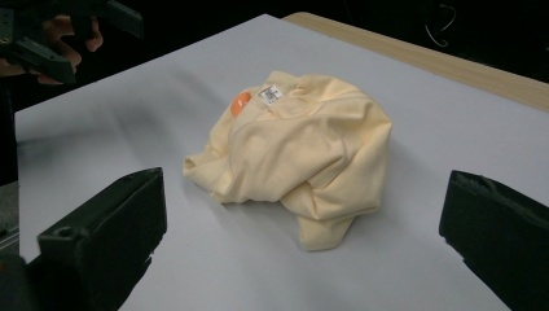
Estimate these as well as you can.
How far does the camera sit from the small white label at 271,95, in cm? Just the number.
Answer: 25.1
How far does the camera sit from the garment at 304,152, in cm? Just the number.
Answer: 20.5
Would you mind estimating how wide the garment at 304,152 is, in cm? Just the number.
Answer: 12.9
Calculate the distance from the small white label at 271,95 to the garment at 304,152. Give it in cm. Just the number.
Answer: 7.3
